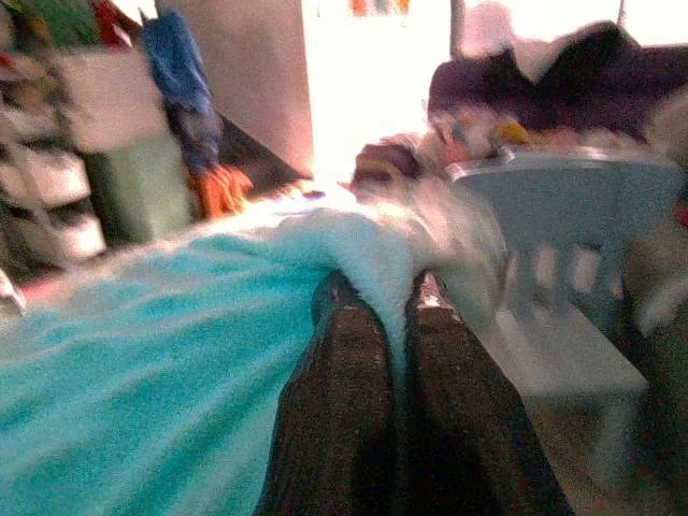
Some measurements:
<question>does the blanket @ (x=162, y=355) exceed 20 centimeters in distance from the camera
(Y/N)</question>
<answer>N</answer>
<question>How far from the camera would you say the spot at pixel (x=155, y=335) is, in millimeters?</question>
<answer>108 millimeters</answer>
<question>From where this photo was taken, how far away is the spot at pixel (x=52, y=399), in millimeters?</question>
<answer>101 millimeters</answer>
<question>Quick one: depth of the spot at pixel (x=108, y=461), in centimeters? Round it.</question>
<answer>9 centimeters</answer>
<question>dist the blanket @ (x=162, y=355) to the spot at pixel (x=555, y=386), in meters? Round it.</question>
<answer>0.93 meters</answer>
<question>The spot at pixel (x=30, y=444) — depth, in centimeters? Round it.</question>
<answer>9 centimeters</answer>
